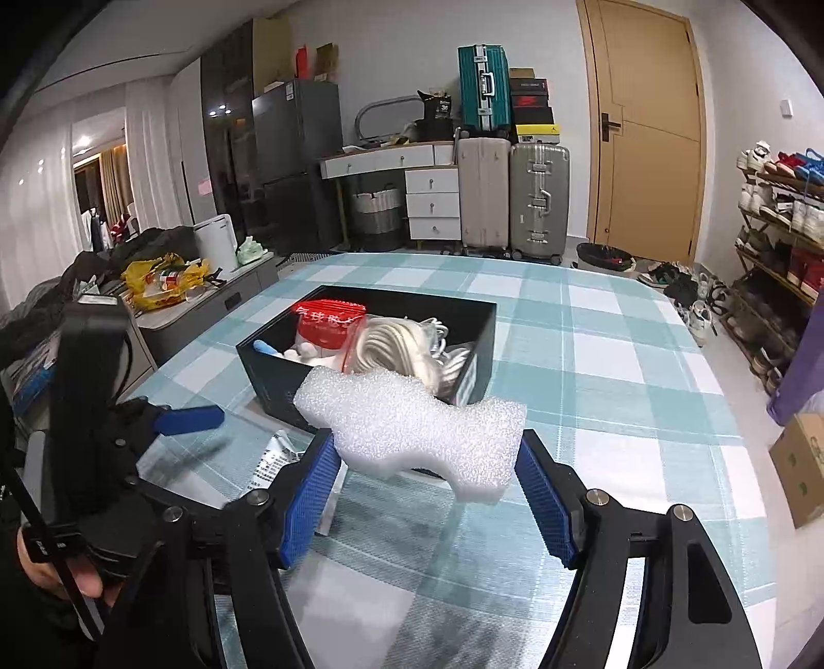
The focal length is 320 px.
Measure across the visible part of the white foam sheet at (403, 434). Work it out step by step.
True size ≈ 3.8 cm
Endpoints: (393, 474), (417, 379)
Size in pixels = √((417 − 393)² + (474 − 379)²) = 98 px
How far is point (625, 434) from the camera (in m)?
0.216
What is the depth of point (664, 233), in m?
1.746
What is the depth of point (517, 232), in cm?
174.9
